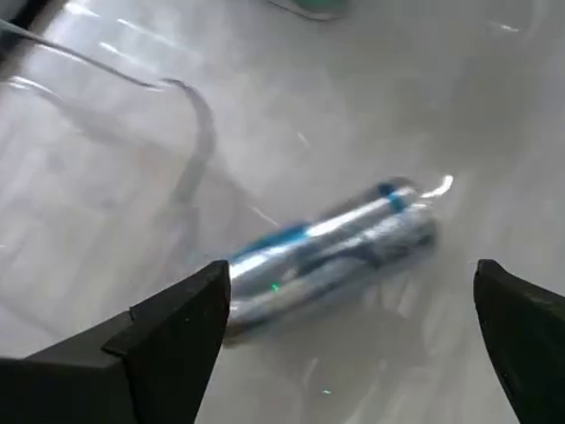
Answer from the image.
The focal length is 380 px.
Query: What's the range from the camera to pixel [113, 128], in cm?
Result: about 30.4 cm
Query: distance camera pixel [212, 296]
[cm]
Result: about 9.2 cm
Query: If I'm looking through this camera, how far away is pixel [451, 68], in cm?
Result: about 27.7 cm
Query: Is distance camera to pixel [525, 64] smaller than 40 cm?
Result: yes
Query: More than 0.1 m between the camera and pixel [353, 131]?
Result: yes
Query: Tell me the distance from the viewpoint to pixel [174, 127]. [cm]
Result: about 29.7 cm
